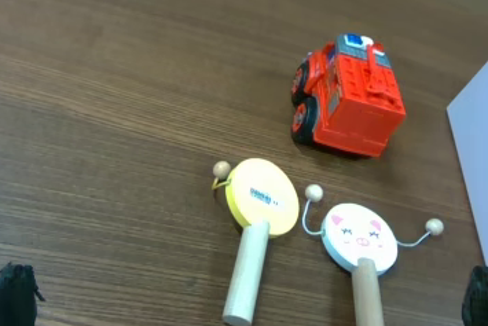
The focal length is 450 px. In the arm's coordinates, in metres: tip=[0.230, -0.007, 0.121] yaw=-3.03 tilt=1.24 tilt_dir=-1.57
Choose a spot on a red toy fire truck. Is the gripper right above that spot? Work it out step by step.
Red toy fire truck: at (351, 98)
Spot straight below the gripper: below the picture
Gap right in the picture ≈ 0.090 m
Gap up in the picture ≈ 0.169 m
Picture right, in the arm's axes = (cos(yaw), sin(yaw)) = (cos(-3.03), sin(-3.03)) = (-0.994, -0.111)
Picture up, in the arm's axes = (-sin(yaw), cos(yaw)) = (0.111, -0.994)
Move = gap right × picture right + gap up × picture up = 0.090 × (-0.994, -0.111) + 0.169 × (0.111, -0.994) = (-0.071, -0.178) m
New position = tip + move = (0.230, -0.007) + (-0.071, -0.178) = (0.159, -0.185) m
Length of the move = √((-0.071)² + (-0.178)²) = 0.192 m
Lined up (within 0.02 m)? 0.192 ≥ 0.02, so no
